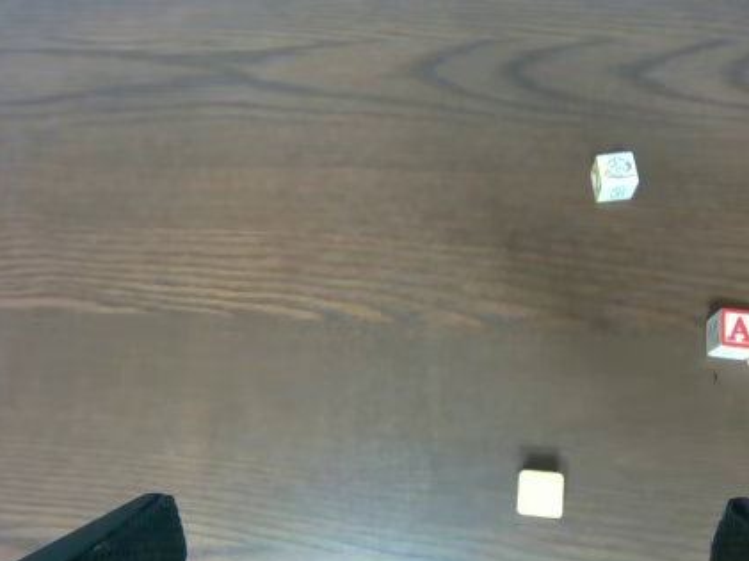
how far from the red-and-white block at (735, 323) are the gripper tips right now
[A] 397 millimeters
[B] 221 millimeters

[A] 397 millimeters

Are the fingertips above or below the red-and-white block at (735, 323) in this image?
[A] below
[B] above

[A] below

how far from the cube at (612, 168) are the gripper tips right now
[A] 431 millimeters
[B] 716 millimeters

[A] 431 millimeters

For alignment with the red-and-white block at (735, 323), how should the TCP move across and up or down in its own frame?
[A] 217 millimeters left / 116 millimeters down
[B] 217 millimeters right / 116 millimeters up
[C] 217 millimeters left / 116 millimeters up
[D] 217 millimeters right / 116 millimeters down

[D] 217 millimeters right / 116 millimeters down

